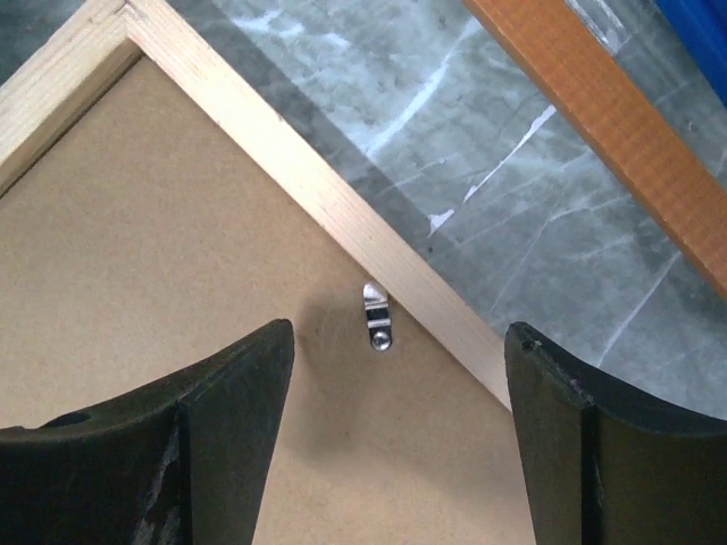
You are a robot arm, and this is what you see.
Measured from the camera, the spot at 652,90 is 6.3 inches away.
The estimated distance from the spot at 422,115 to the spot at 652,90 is 3.2 inches.
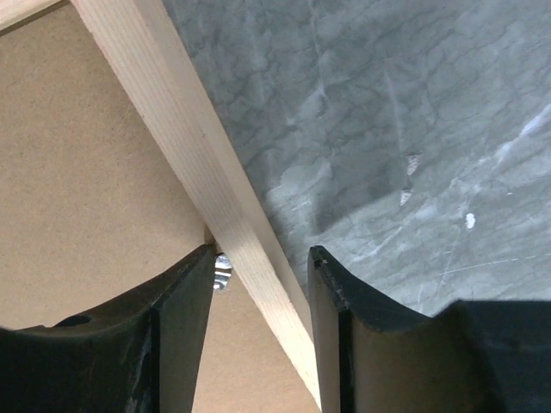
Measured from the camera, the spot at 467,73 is 4.7 inches away.
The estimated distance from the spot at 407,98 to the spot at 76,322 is 4.5 inches.
